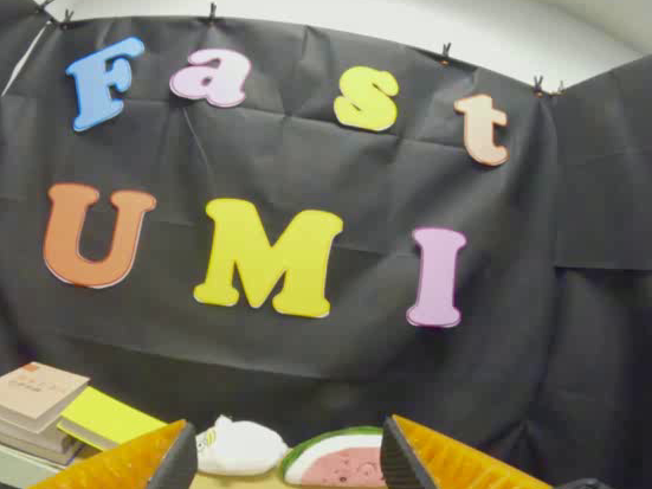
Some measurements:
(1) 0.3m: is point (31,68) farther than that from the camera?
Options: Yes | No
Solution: Yes
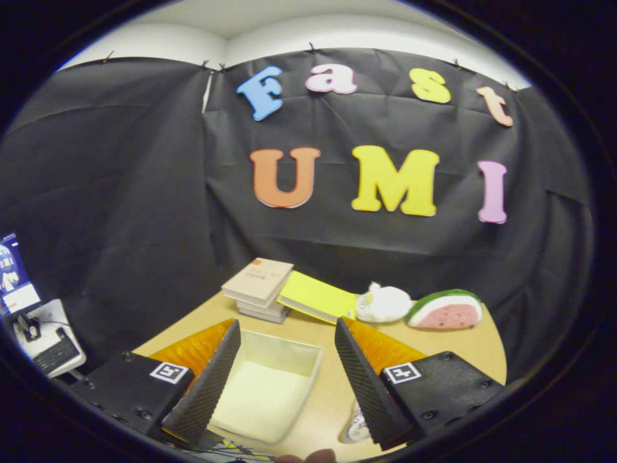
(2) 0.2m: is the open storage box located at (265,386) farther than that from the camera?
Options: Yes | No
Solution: Yes
